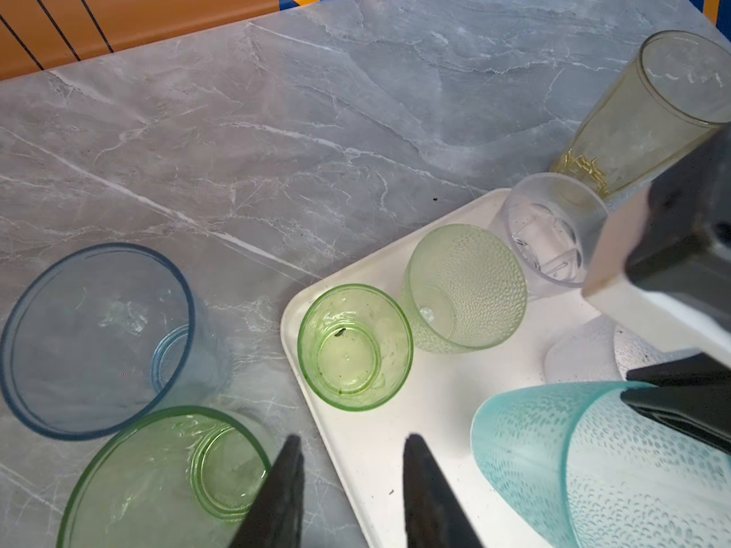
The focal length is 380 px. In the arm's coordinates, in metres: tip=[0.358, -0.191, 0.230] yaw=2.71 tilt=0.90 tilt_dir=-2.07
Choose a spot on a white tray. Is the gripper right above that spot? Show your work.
White tray: pixel (452, 383)
Where the gripper would land: (327, 439)
Gap right in the image ≈ 0.103 m
Gap up in the image ≈ 0.037 m
Image right, in the arm's axes = (cos(yaw), sin(yaw)) = (cos(2.71), sin(2.71)) = (-0.908, 0.418)
Image up, in the arm's axes = (-sin(yaw), cos(yaw)) = (-0.418, -0.908)
Move = gap right × image right + gap up × image up = 0.103 × (-0.908, 0.418) + 0.037 × (-0.418, -0.908) = (-0.109, 0.009) m
New position = tip + move = (0.358, -0.191) + (-0.109, 0.009) = (0.249, -0.182) m
Distance to move = √((-0.109)² + 0.009²) = 0.109 m
Lined up (within 0.02 m)? 0.109 ≥ 0.02, so no
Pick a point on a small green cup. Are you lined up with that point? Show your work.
Small green cup: pixel (355, 339)
Where the gripper would land: (327, 439)
Gap right in the image ≈ 0.021 m
Gap up in the image ≈ 0.069 m
Image right, in the arm's axes = (cos(yaw), sin(yaw)) = (cos(2.71), sin(2.71)) = (-0.908, 0.418)
Image up, in the arm's axes = (-sin(yaw), cos(yaw)) = (-0.418, -0.908)
Move = gap right × image right + gap up × image up = 0.021 × (-0.908, 0.418) + 0.069 × (-0.418, -0.908) = (-0.048, -0.054) m
New position = tip + move = (0.358, -0.191) + (-0.048, -0.054) = (0.310, -0.245) m
Distance to move = √((-0.048)² + (-0.054)²) = 0.072 m
Lined up (within 0.02 m)? 0.072 ≥ 0.02, so no
